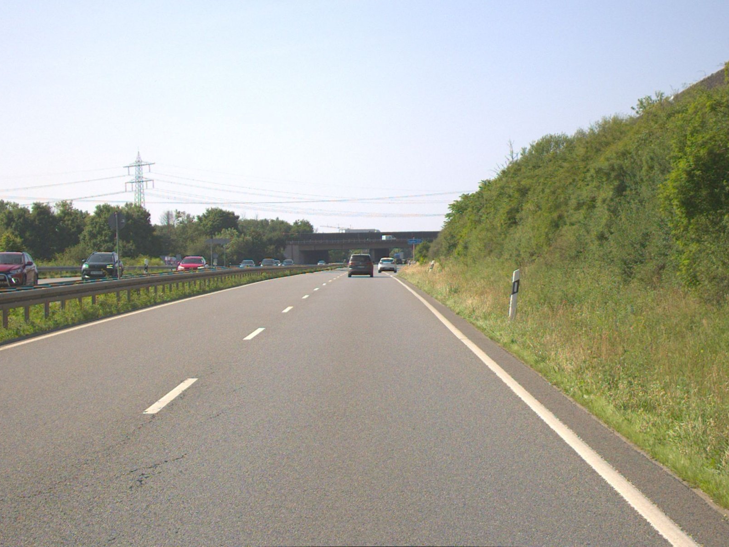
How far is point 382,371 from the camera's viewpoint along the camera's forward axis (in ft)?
62.9

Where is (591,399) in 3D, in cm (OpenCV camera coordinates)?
(221, 122, 1517)

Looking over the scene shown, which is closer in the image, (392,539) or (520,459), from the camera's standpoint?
(392,539)

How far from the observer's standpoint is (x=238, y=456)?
11464 mm

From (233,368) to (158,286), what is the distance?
29.5 m

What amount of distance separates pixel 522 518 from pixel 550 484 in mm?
1262

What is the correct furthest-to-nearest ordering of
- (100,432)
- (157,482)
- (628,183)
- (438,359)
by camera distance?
1. (628,183)
2. (438,359)
3. (100,432)
4. (157,482)

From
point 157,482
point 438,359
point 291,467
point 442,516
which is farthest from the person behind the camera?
point 438,359

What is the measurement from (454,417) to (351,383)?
3.54m

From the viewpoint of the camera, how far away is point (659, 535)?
822 cm

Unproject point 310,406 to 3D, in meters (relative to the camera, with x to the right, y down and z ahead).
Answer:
(-0.53, 1.28, 15.09)

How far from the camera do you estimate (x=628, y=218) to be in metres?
40.4

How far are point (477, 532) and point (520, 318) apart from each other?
21.5 m

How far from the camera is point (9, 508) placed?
29.6 ft

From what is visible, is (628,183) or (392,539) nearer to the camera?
(392,539)

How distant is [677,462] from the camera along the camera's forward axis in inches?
421

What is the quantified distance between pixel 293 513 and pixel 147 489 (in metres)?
1.35

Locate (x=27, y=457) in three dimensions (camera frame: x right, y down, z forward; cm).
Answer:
(-243, 132, 1128)

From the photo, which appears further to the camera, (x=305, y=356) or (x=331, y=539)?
(x=305, y=356)

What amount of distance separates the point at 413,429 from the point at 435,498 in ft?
12.0

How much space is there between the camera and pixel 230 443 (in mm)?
12128

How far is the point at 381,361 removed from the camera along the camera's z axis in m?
20.9

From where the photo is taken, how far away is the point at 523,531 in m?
8.37
